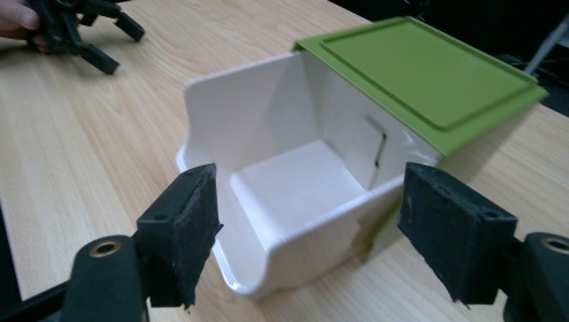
For the spot at pixel (47, 126) versus the spot at pixel (184, 36), closer to the camera is the spot at pixel (47, 126).
Between the spot at pixel (333, 262) and the white bin at pixel (289, 181), the one more in the foreground is the spot at pixel (333, 262).
In terms of distance to the camera, between the spot at pixel (291, 34) and the spot at pixel (536, 224) the larger belongs to the spot at pixel (291, 34).
The spot at pixel (48, 28) lies at roughly 357 mm from the camera.
The distance between the lens and the spot at pixel (321, 157) is 320 mm.
The spot at pixel (536, 224) lies at a distance from the white bin at pixel (289, 181) of about 242 mm.
